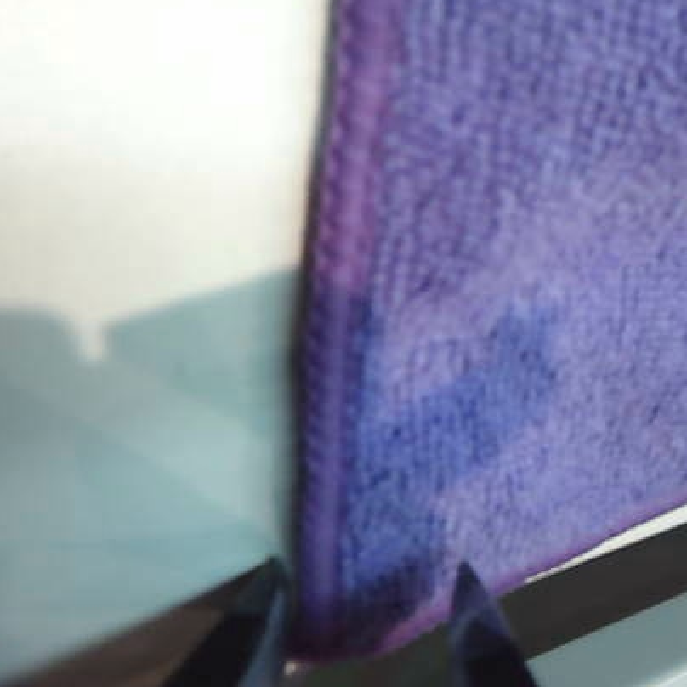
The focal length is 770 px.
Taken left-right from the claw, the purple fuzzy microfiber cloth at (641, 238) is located 1.4 inches right.
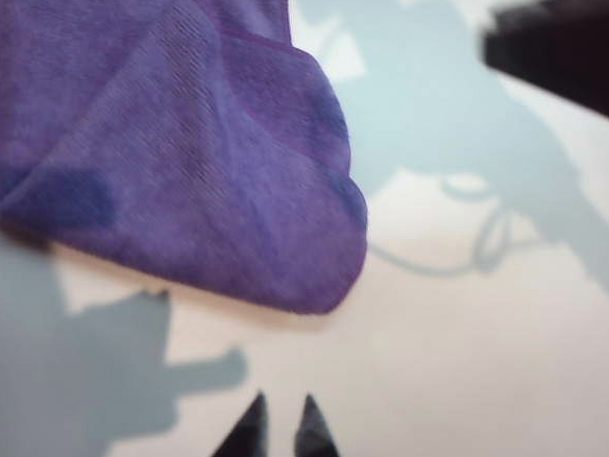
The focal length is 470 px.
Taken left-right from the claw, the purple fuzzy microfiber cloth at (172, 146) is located 2.7 inches left.
